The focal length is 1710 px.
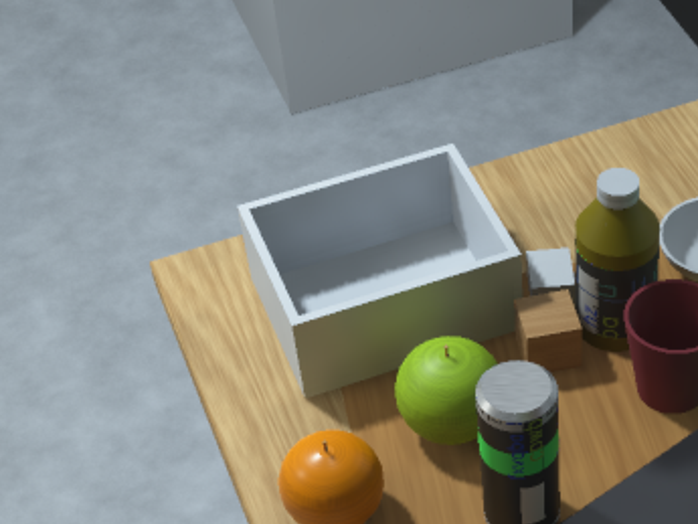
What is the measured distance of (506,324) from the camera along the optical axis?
1301mm

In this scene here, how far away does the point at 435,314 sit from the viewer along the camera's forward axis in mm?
1268

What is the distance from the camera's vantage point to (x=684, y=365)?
3.882 feet

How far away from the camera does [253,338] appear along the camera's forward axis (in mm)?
1332

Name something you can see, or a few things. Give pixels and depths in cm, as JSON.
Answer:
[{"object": "block", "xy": [549, 272], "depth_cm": 131.6}, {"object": "bin", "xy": [379, 251], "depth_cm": 138.3}]

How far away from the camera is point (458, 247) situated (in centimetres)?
137.7

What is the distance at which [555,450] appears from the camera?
1114mm

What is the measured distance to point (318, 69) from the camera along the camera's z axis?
2.765 m
